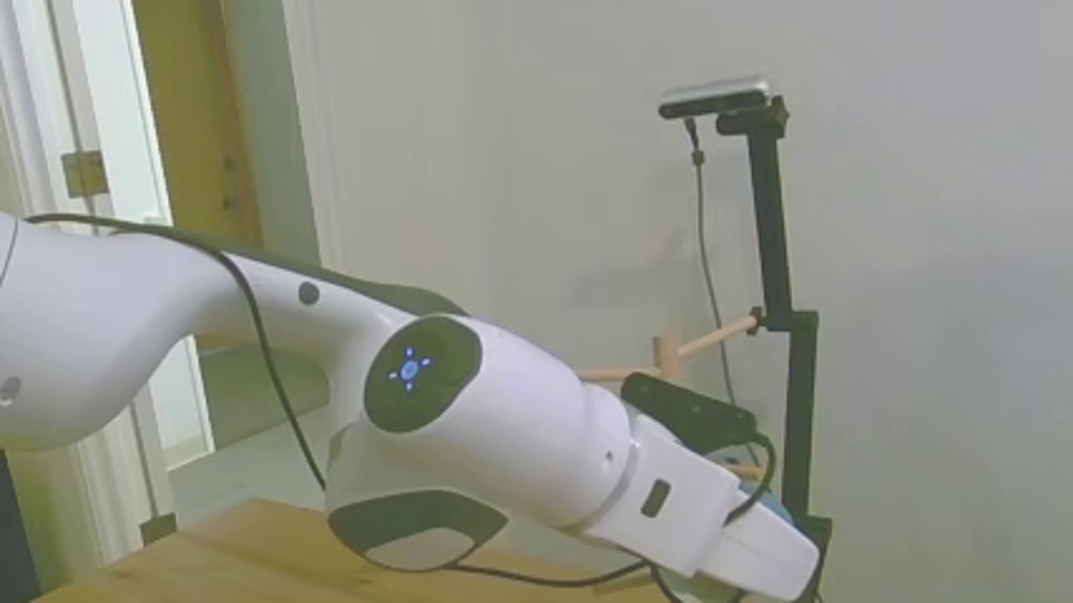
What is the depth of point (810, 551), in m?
0.547
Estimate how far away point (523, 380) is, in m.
0.495
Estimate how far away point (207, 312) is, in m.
0.517
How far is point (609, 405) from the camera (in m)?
0.546
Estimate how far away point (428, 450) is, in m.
0.494
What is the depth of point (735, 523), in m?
0.532
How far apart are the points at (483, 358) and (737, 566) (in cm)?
18.5
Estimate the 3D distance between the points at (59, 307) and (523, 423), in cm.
22.9
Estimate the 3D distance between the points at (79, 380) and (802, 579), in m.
0.403
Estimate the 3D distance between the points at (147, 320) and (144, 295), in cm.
2.0
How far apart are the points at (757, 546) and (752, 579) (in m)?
0.019
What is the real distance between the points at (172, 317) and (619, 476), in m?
0.255
